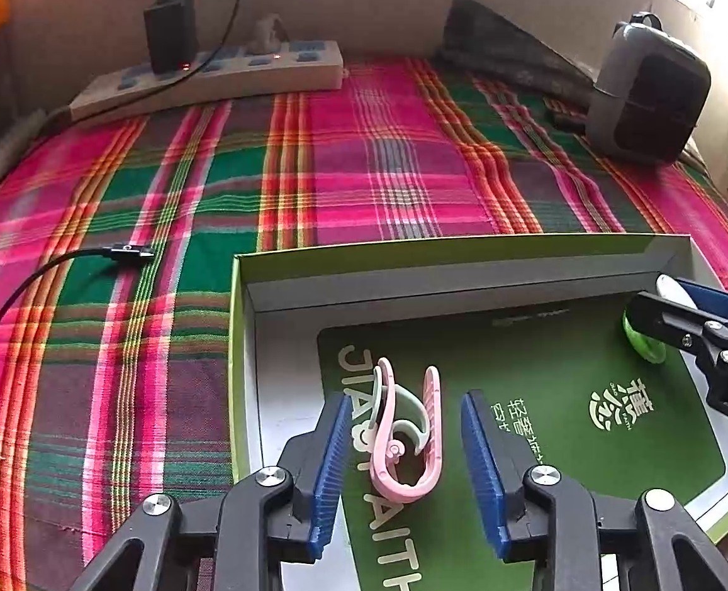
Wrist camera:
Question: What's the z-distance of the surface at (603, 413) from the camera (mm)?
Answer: 140

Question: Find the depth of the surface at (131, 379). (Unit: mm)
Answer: 139

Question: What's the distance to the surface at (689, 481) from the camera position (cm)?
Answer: 11.8

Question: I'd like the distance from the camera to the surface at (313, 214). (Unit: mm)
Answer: 201

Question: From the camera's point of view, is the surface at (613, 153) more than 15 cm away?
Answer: Yes

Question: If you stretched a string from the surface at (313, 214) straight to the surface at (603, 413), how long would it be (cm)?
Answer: 17.2

